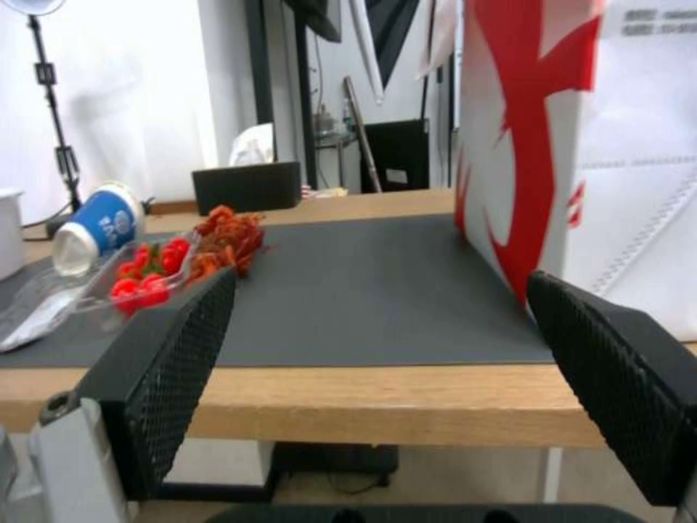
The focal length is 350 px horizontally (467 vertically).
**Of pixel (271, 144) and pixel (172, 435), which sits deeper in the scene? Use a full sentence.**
Of the two, pixel (271, 144) and pixel (172, 435), the farther is pixel (271, 144).

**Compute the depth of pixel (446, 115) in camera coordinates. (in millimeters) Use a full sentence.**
Measured from the camera, pixel (446, 115) is 2627 mm away.

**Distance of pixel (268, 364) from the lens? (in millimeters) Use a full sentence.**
Pixel (268, 364) sits 273 mm from the camera.

